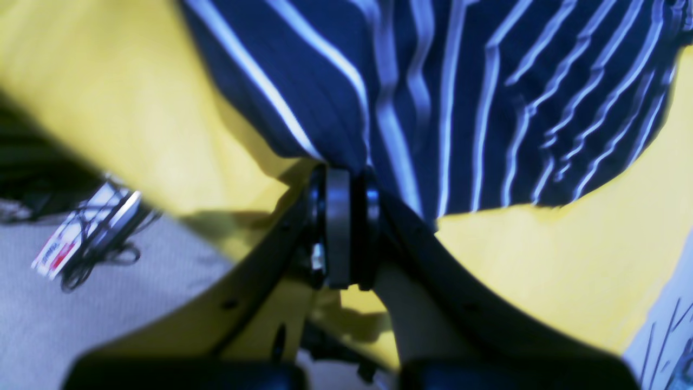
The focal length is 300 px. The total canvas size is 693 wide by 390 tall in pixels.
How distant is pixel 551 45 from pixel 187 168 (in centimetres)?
22.3

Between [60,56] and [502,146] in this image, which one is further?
[502,146]

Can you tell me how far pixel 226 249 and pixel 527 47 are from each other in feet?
0.680

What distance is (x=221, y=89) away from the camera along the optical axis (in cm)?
12.8

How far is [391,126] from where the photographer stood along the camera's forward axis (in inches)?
6.11

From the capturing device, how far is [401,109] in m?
0.155

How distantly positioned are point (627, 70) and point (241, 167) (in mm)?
278

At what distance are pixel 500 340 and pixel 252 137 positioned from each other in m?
0.125

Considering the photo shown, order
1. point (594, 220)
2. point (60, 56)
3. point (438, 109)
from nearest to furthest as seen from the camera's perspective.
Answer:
point (60, 56)
point (438, 109)
point (594, 220)

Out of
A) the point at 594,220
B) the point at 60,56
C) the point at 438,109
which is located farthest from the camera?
the point at 594,220

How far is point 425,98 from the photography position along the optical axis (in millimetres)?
159

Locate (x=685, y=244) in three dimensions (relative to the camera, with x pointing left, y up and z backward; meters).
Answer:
(-0.371, -0.053, -0.318)

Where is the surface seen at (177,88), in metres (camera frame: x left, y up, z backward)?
(0.075, 0.047, -0.131)

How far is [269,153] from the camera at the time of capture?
0.143 meters

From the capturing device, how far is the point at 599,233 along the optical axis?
25.6cm

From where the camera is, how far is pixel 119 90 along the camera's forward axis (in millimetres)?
124

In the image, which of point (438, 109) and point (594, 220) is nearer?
point (438, 109)

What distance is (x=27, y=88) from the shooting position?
11.4cm

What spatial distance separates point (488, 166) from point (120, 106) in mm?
192

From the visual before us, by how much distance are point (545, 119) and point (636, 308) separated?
259 millimetres

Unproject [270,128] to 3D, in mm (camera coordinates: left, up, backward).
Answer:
(34, 30, -132)

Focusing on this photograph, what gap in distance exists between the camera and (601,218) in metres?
0.254
